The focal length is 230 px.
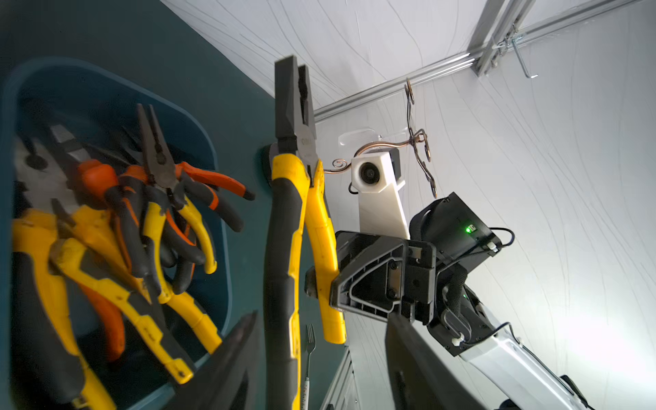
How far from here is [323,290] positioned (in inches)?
6.14

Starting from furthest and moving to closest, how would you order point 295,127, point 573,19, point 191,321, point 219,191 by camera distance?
1. point 573,19
2. point 219,191
3. point 191,321
4. point 295,127

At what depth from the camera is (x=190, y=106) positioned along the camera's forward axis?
13.47 inches

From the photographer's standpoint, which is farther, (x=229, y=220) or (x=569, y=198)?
(x=569, y=198)

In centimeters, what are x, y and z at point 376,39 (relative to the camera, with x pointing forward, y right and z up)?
(51.8, 11.2, 35.6)

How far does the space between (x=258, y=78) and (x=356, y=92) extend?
11.99 inches

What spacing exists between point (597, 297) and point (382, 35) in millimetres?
773

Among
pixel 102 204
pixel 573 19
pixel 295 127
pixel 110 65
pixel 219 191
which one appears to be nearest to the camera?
pixel 295 127

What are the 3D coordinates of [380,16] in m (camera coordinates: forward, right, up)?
(0.463, 0.108, 0.362)

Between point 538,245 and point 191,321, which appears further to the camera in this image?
point 538,245

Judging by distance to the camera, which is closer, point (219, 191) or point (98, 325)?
point (98, 325)

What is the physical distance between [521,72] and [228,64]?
0.741 meters

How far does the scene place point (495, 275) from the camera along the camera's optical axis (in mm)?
628

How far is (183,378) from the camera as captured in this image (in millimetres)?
156

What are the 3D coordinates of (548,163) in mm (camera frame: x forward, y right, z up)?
(595, 565, 99)

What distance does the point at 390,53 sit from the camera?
1.885 feet

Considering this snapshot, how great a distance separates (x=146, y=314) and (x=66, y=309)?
4.3cm

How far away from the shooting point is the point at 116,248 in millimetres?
171

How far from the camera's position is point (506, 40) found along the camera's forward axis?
52.1 cm

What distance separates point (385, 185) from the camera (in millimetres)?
198

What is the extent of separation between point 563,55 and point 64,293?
985 mm

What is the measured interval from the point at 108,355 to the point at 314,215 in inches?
8.36

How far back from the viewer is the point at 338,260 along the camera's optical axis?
18.8 cm
